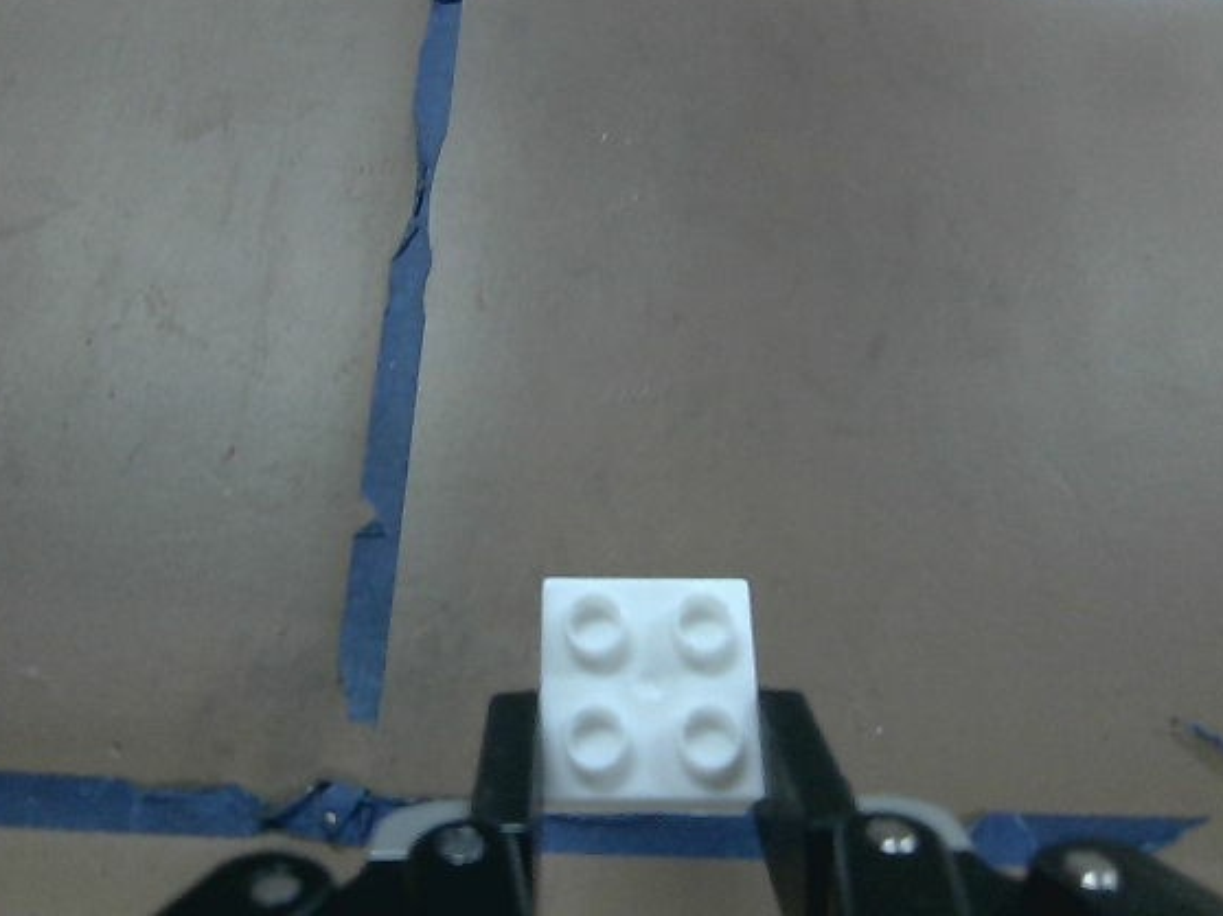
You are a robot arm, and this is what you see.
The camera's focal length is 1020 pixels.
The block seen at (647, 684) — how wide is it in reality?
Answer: Around 3.1 cm.
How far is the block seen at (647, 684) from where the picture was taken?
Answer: Around 14.6 cm.
